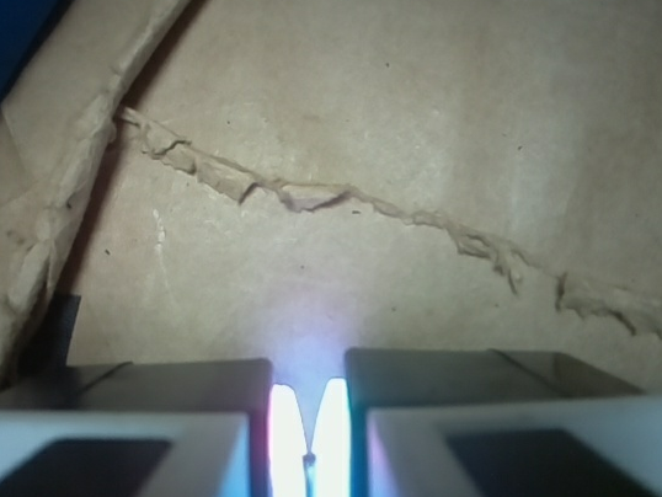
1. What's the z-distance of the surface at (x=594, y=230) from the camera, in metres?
0.066 metres
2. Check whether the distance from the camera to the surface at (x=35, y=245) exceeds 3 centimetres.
yes
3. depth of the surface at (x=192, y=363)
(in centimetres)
6.4 centimetres
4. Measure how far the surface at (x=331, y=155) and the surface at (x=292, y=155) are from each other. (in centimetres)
0.7 centimetres
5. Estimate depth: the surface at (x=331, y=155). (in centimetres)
7.0 centimetres
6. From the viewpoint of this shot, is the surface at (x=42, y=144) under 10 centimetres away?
yes
